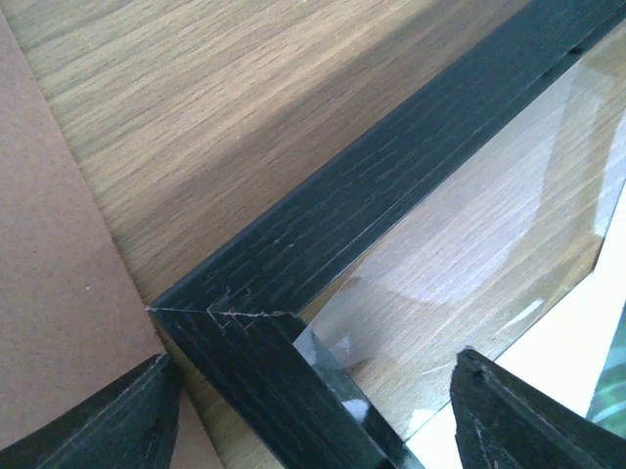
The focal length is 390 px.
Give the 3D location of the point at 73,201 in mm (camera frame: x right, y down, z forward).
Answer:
(-61, -9, 97)

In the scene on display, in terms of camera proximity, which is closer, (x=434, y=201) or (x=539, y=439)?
(x=539, y=439)

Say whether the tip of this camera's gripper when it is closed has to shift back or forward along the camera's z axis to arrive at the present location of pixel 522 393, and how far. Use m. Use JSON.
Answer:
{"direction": "back", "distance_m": 0.027}

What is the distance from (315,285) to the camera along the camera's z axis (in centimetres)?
8.5

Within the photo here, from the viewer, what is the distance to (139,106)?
104 mm

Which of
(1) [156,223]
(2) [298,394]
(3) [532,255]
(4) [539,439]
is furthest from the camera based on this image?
(3) [532,255]

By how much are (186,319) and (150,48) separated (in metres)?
0.077

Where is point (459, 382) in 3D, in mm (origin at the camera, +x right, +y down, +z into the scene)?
(36, 35, 93)

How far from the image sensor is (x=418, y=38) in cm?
12.6

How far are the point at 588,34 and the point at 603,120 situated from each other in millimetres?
45

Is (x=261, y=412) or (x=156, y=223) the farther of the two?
(x=156, y=223)

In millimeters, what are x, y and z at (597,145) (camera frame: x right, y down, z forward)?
(105, -35, 140)

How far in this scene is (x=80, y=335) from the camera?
0.095 meters

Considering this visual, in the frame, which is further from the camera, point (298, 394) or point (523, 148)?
point (523, 148)

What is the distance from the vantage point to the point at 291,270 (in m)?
0.084

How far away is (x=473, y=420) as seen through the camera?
85 mm

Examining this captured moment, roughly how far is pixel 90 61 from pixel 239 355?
0.087 m

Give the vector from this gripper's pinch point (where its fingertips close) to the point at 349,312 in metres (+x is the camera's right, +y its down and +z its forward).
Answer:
(0.010, -0.013, 0.017)

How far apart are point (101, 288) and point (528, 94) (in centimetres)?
12.5

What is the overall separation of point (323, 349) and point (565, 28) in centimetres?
11.5

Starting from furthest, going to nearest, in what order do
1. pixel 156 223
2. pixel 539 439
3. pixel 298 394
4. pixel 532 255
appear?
pixel 532 255 > pixel 156 223 > pixel 298 394 > pixel 539 439

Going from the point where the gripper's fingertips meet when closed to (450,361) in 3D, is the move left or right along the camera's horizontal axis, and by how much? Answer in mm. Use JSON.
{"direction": "right", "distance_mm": 42}

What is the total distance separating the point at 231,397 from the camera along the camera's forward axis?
79 millimetres

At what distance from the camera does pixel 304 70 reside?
4.56 inches

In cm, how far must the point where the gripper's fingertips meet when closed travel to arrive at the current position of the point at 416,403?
4.0

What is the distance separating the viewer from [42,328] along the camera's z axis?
3.67 inches
